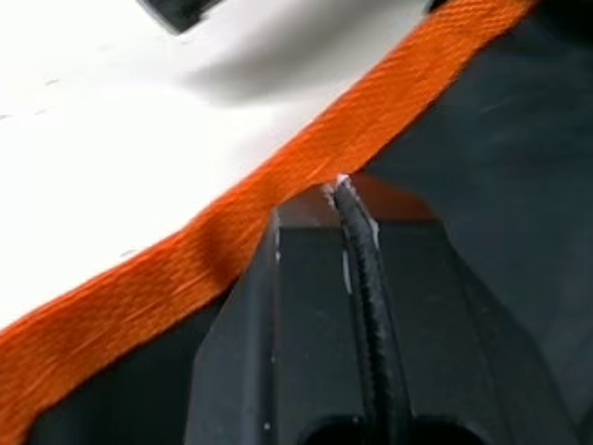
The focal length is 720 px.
Query: Looking at this photo, what's the depth of the surface at (283, 121)?
Result: 12.0 centimetres
Query: For this photo, is the surface at (112, 425) or the surface at (384, 360) closer to the camera?
Result: the surface at (384, 360)
Query: Camera distance of the surface at (347, 281)?
Result: 7.1 centimetres
Query: Tell me how far it is between the surface at (515, 196) and the surface at (347, 281).
Result: 4.6 centimetres
